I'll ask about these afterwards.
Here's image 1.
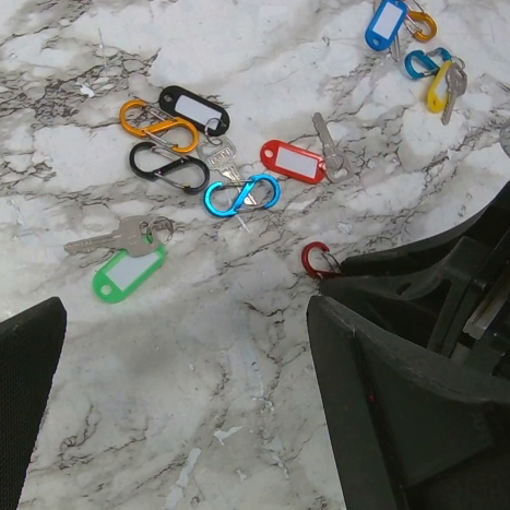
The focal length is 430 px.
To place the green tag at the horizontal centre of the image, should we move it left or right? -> right
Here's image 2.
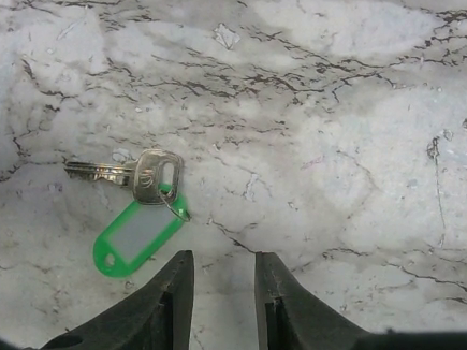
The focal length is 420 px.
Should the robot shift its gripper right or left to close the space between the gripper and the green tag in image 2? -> left
